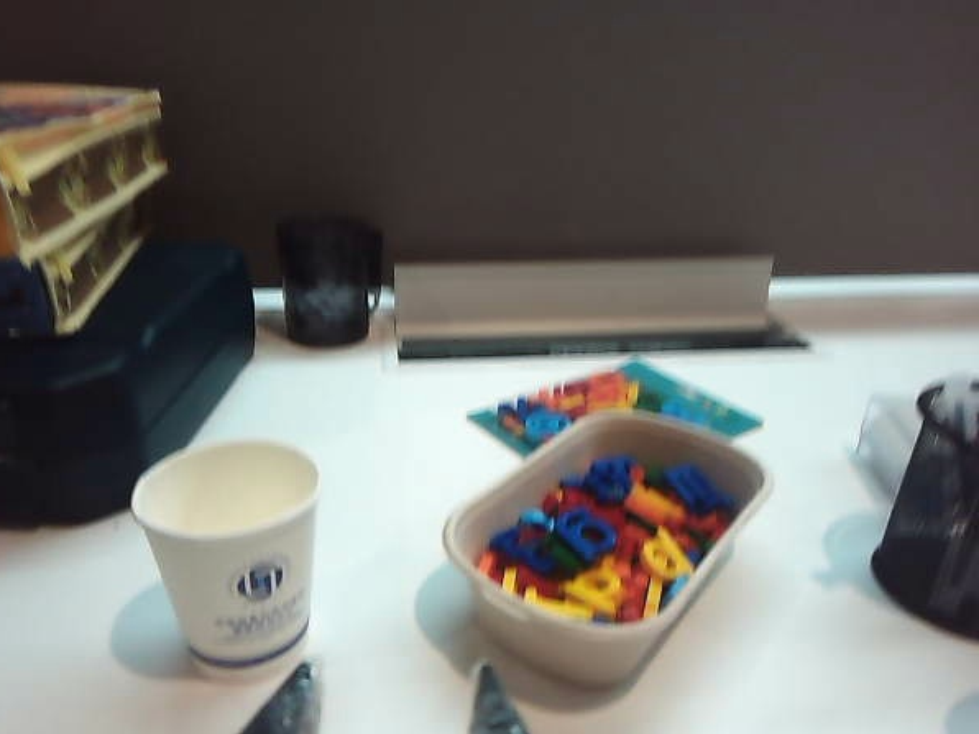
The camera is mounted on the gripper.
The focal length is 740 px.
Give the depth of the paper cup at x=234, y=557 relative to the camera. Measure in centimeters. Tell me briefly. -> About 28.8 cm from the camera.
Which way to the container at x=933, y=508 from the tool tip, left or right? Tell me briefly. -> Right, no doubt.
Estimate depth: the tray at x=496, y=550. Measure in centimeters. Tell me briefly. -> 36.8 cm.
Suppose you drive the end effector forward by 30 cm. Would you still come up short of the container at x=933, y=508? -> no
Estimate how far the paper cup at x=234, y=557 sits to the left or right of the gripper tips. Measure in centimeters. Answer in a sentence. -> I'd say 8.2 cm to the left.
